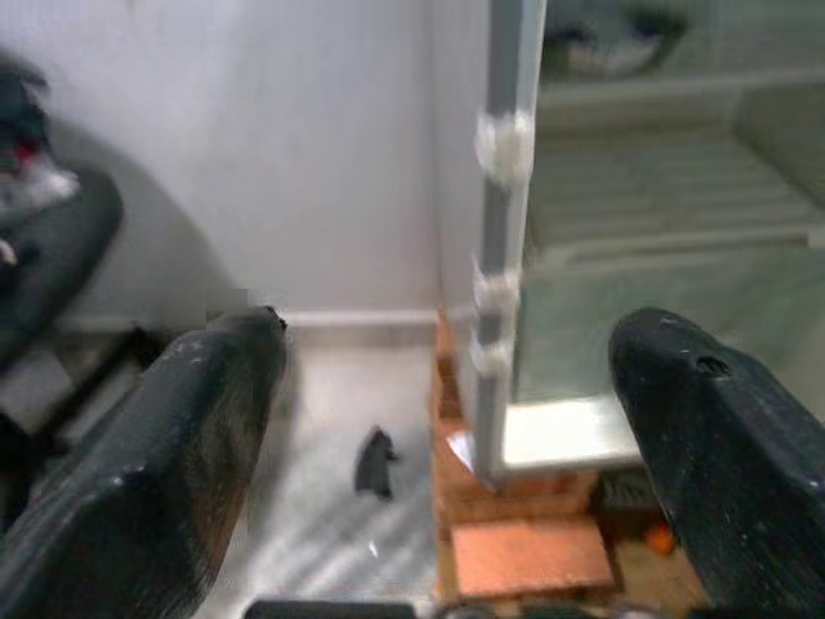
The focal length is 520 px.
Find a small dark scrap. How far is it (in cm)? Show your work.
Position in the image: (375, 462)
Opposite edges: (371, 492), (382, 429)
Size in the image = √((382 - 371)² + (492 - 429)²) = 64 px
Physical size ≈ 11.3 cm
Distance = focal length · physical size / size in the image = 520 · 11.3 / 64 = 91.8 cm
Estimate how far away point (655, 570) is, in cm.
73.5
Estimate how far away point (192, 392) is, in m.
0.066
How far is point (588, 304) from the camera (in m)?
0.548
